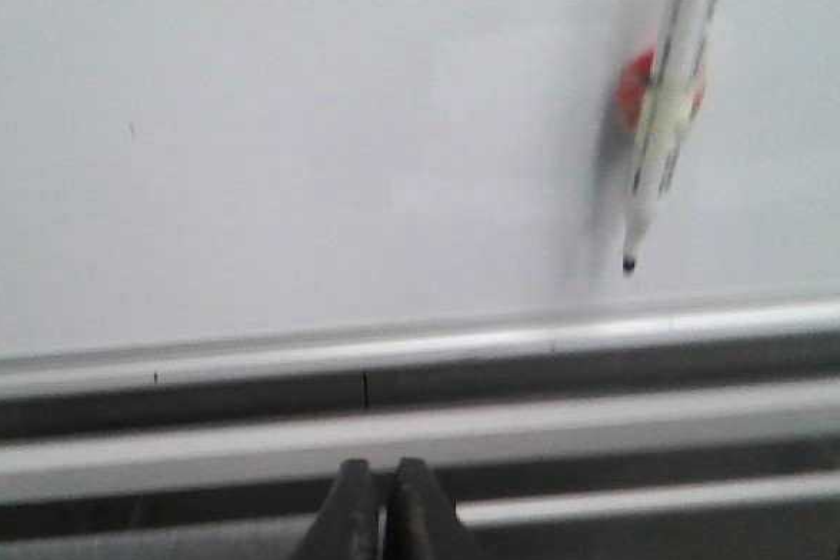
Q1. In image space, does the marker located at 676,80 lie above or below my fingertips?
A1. Above.

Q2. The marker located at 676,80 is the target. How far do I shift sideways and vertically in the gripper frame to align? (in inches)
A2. 3.7 in right, 2.4 in up.

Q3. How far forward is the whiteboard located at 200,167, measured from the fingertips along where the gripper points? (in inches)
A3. 6.3 in.

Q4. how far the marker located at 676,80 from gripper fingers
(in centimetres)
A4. 17.5 cm.

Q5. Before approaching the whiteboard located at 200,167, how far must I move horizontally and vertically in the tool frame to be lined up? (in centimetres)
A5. 6.4 cm left, 3.0 cm up.

